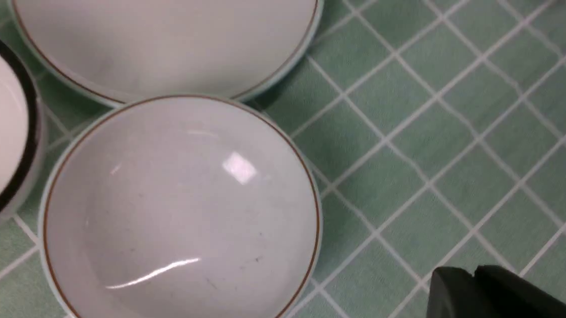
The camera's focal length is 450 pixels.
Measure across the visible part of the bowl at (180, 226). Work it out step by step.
Actual span ≈ 14.1 cm
Edge pixels: (38, 228), (322, 228)
Span in the image = 322 − 38 = 284 px
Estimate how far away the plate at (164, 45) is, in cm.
25.8
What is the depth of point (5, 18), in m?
0.28
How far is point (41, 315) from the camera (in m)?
0.24
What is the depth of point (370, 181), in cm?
28.8
